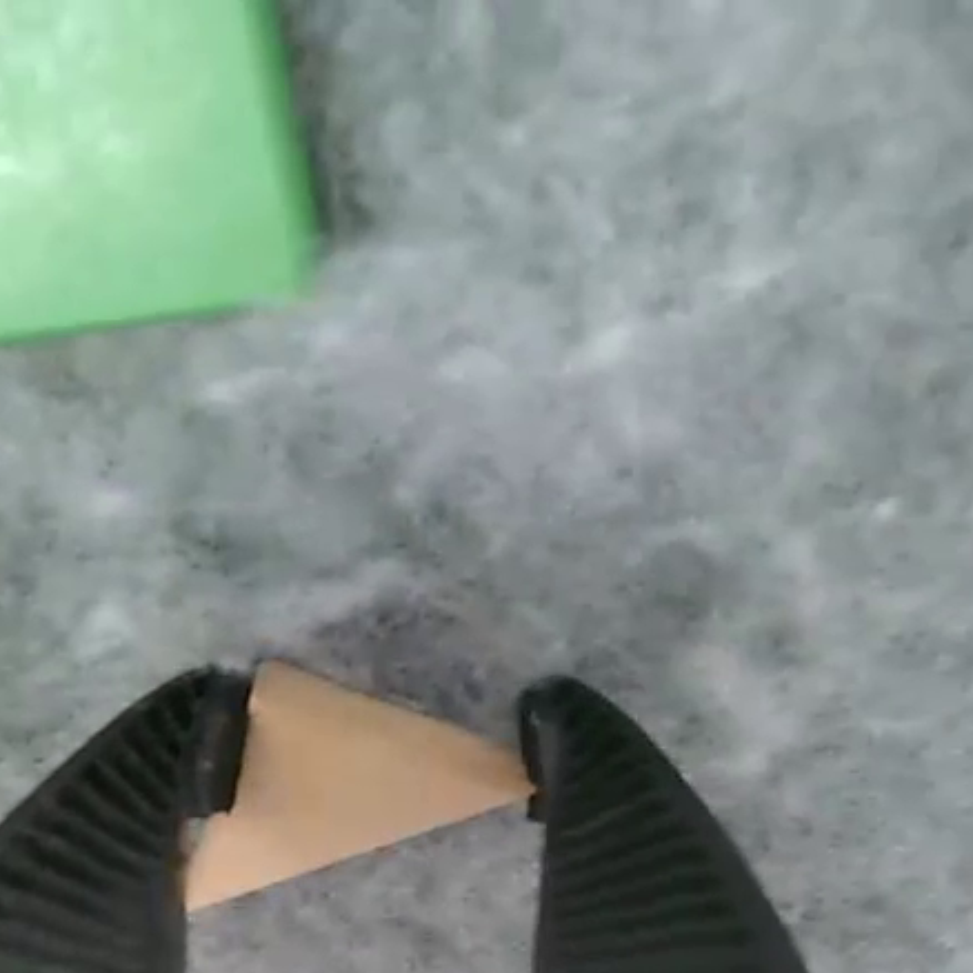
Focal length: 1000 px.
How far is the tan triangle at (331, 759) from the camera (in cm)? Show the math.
Physical size ≈ 2.2 cm
Endpoints: (301, 668), (363, 852)
Size in the image = √((363 - 301)² + (852 - 668)²) = 194 px
Distance from the camera = focal length × physical size / size in the image = 1000 × 2.2 / 194 = 11.3 cm
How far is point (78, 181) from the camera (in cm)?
8.6
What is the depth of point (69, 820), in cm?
9.4
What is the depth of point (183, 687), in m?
0.114
